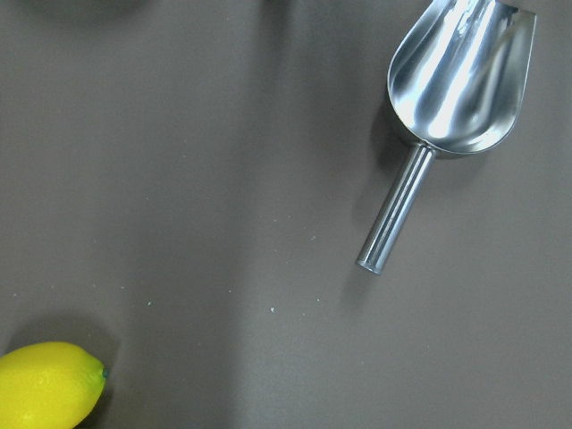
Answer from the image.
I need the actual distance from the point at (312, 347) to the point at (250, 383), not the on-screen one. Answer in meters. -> About 0.06 meters, straight-line.
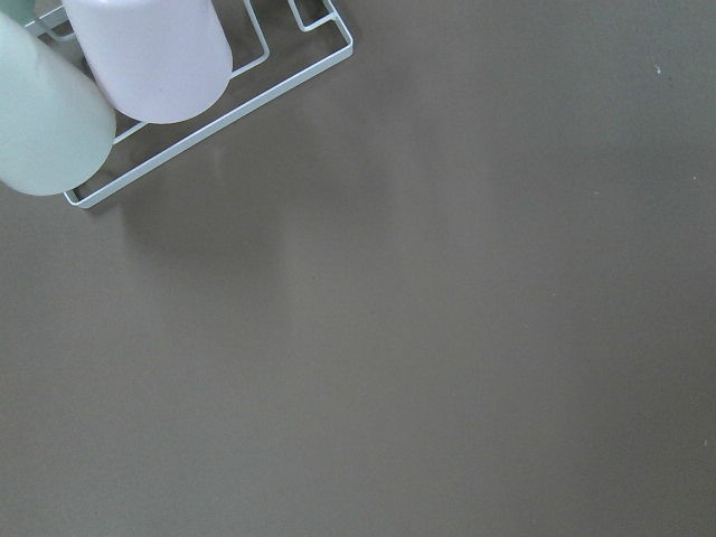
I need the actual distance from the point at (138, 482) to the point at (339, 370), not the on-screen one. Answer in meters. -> About 0.16 meters, straight-line.
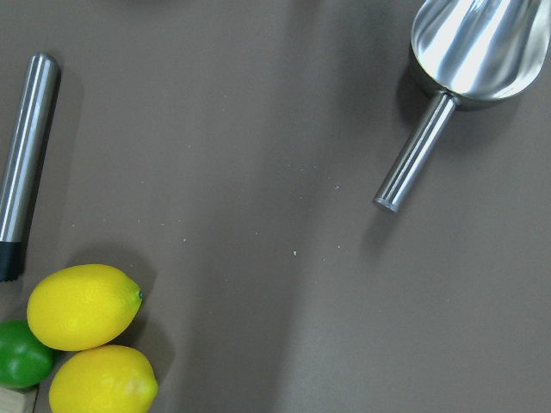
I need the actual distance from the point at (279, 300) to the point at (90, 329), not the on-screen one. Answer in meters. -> About 0.15 meters, straight-line.
